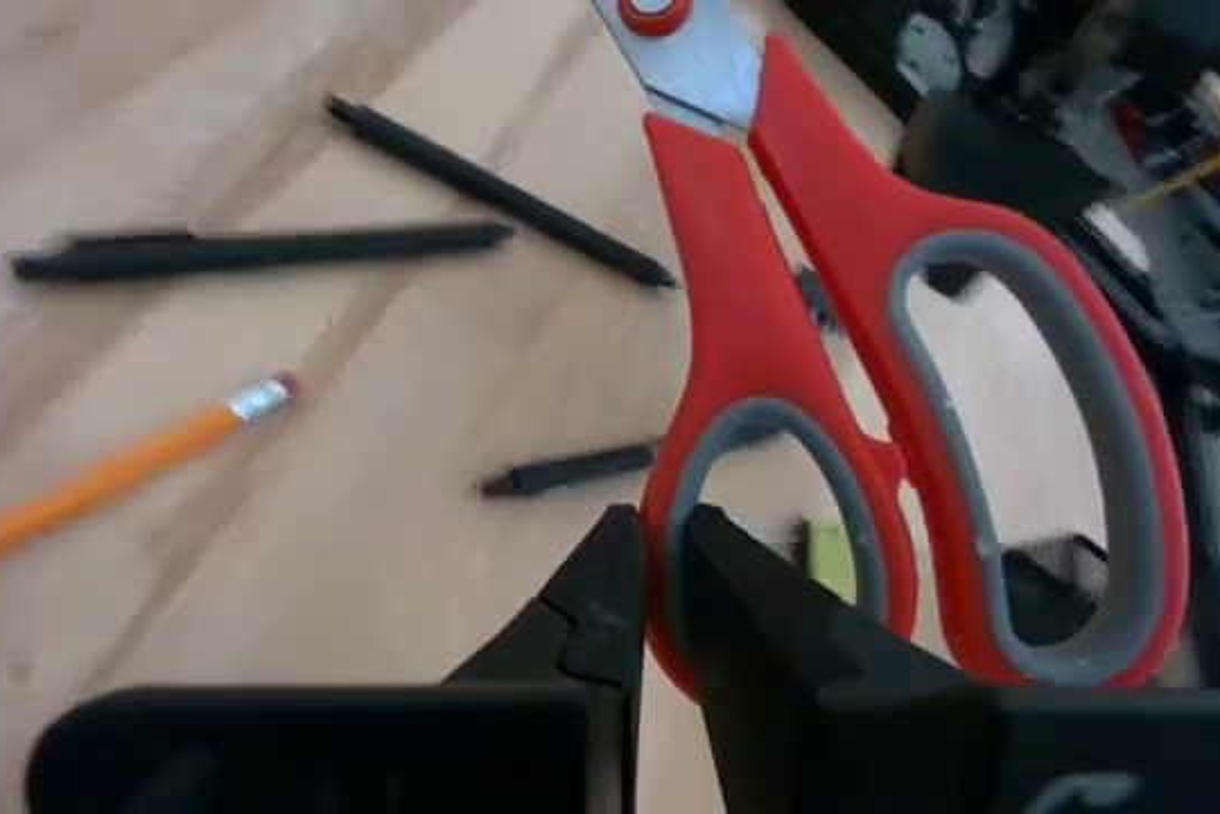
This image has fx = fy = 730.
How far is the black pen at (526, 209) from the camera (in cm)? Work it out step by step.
Physical size ≈ 14.3 cm
Edges: (326, 102), (671, 286)
Apparent size = √((671 - 326)² + (286 - 102)²) = 391 px
Distance = focal length × physical size / apparent size = 730 × 14.3 / 391 = 26.7 cm
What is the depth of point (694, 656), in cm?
9.3
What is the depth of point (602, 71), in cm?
33.6
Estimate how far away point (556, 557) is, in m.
0.230
